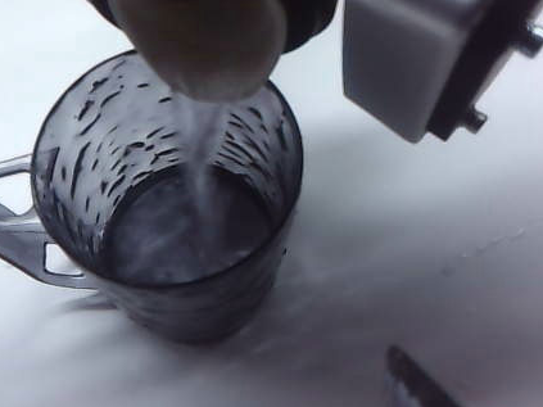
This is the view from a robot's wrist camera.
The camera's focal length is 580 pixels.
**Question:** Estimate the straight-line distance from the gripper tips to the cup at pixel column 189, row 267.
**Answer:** Close to 14.8 cm.

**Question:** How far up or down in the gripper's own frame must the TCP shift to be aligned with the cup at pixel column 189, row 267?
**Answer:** The gripper should go 8.6 cm down.

